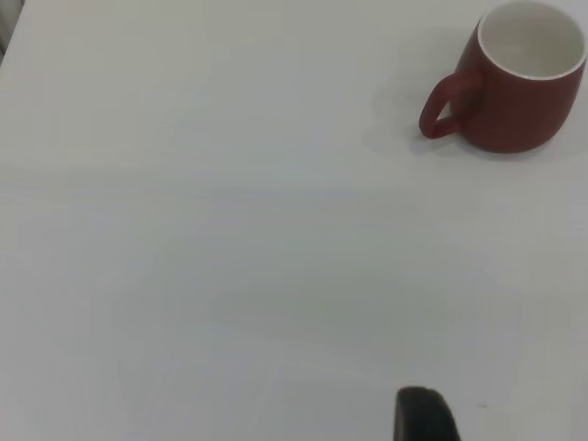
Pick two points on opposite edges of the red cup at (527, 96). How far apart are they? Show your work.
Real size: about 9.7 cm
Endpoints: (463, 53), (564, 121)
Apparent size = sqrt((564 - 463)^2 + (121 - 53)^2) = 122 px
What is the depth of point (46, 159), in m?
0.565
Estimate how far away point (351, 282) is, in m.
0.512
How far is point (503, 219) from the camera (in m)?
0.534
